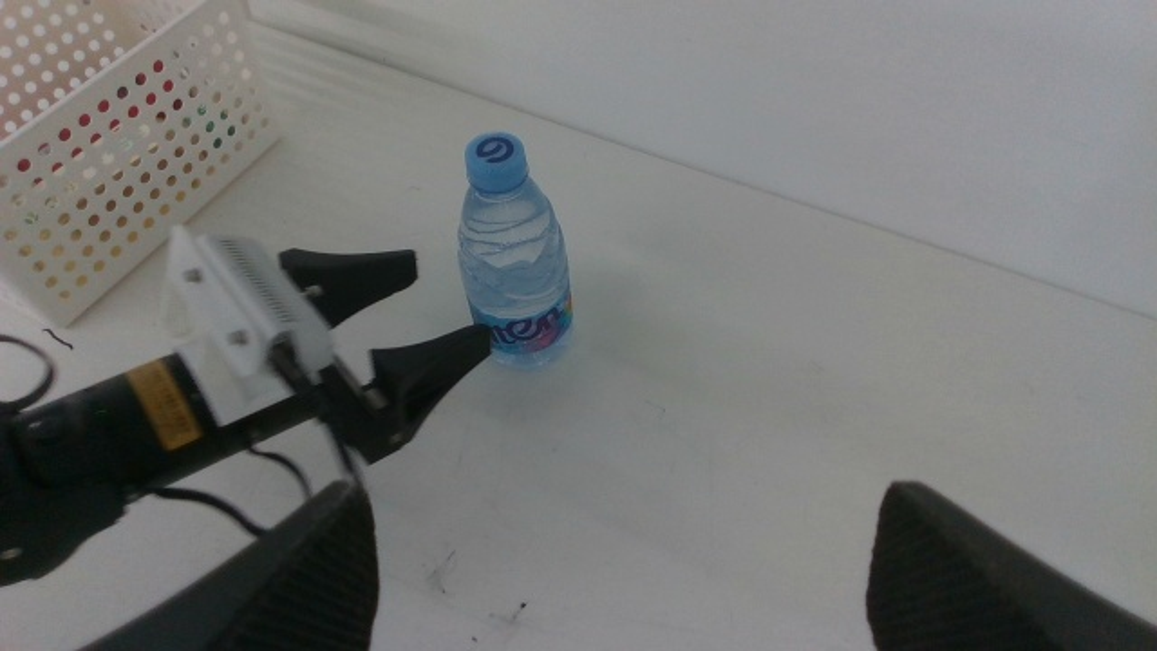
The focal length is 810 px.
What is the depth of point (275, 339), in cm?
32.5
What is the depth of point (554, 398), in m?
0.53
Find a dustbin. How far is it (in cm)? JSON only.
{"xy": [109, 125], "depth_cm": 53.3}
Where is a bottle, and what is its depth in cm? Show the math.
Position in the image: (516, 272)
Endpoints: (457, 258), (564, 240)
Span in the image = √((564 - 457)² + (258 - 240)²) = 109 px
Real span ≈ 6.4 cm
Distance from the camera = focal length × real span / span in the image = 810 × 6.4 / 109 = 47.6 cm
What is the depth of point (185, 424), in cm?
36.0
